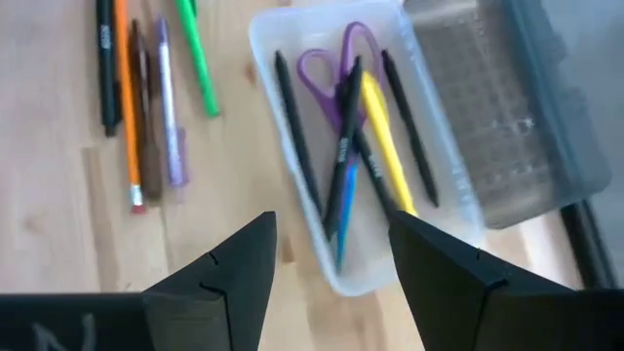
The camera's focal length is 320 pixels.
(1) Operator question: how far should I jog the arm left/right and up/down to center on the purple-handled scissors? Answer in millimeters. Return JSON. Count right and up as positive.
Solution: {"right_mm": -1, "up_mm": 28}
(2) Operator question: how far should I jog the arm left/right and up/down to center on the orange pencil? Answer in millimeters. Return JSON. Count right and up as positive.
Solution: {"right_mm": -150, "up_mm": 69}
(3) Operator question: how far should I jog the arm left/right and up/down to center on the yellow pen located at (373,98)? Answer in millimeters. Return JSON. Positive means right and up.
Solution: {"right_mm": 40, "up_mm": 23}
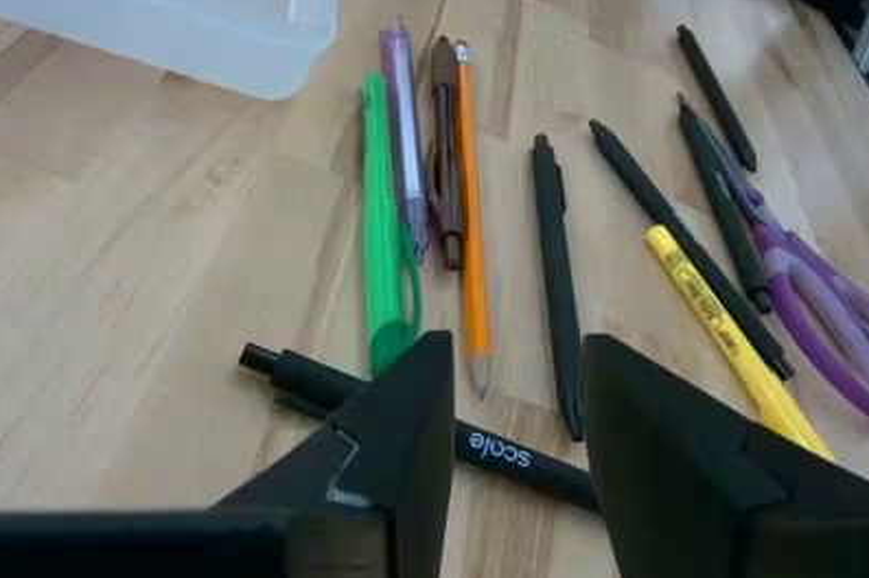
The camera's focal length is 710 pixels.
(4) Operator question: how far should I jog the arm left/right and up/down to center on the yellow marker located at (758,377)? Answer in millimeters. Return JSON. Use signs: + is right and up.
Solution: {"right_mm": 111, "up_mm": -92}
